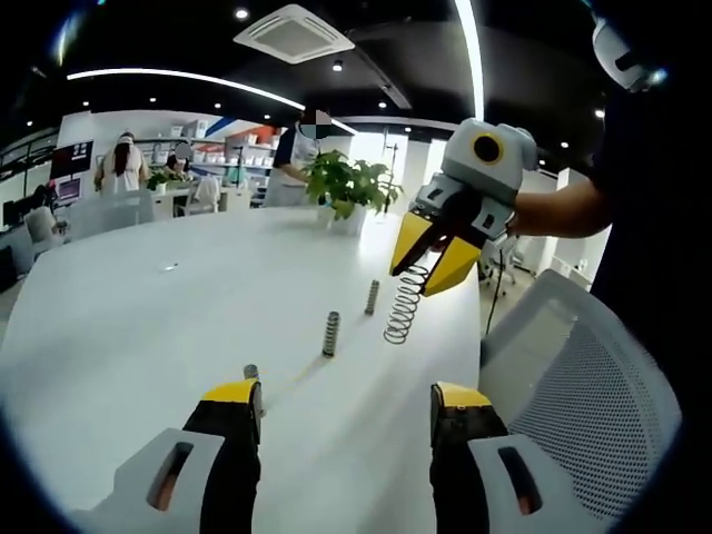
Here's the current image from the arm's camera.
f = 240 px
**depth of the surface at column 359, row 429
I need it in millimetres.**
179 mm.

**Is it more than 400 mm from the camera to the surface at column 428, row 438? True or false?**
False.

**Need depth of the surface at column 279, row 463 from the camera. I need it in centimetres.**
13.3 cm.

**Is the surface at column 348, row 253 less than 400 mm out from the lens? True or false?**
False.

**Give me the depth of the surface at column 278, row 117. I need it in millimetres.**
4483 mm.

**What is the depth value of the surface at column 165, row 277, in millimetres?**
358 mm.

